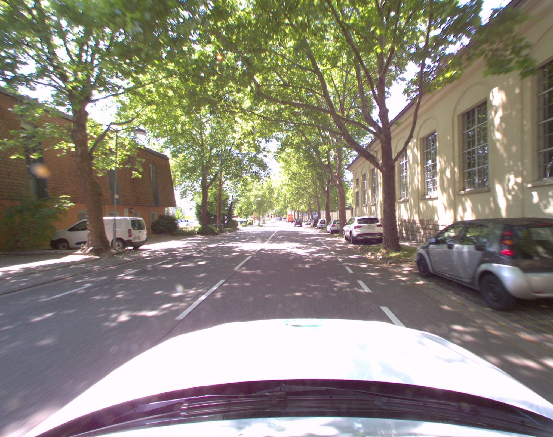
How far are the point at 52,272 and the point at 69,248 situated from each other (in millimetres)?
6317

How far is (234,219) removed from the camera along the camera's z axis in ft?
170

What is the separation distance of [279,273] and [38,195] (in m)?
15.6

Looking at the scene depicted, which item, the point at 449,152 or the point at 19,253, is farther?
the point at 19,253

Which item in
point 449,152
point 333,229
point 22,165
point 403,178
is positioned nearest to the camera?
point 449,152

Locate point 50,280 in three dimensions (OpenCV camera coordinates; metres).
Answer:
(-6.12, 1.68, 7.85)

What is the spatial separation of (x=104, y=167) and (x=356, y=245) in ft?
46.5

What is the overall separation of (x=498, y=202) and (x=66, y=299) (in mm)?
12349

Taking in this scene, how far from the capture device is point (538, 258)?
3.67m

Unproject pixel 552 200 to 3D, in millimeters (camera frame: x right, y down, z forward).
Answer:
(7557, -488, 6521)

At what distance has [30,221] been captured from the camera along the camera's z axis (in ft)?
44.4

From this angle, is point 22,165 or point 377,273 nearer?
point 377,273

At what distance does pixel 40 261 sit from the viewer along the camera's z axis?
1159 cm

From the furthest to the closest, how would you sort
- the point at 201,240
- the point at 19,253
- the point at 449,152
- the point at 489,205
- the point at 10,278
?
the point at 201,240 > the point at 19,253 > the point at 449,152 > the point at 489,205 > the point at 10,278

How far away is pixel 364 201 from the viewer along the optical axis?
28.3 meters

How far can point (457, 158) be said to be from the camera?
1072 cm

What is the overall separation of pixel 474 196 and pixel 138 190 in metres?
24.0

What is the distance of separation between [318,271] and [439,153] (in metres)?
9.16

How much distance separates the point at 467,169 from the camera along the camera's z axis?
10294 mm

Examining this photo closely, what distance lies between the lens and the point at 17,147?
11.8 m

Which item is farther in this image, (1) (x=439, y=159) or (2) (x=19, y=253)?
(2) (x=19, y=253)

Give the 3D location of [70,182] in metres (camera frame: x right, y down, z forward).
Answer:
(-12.25, -2.13, 17.14)

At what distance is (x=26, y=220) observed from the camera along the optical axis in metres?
13.3
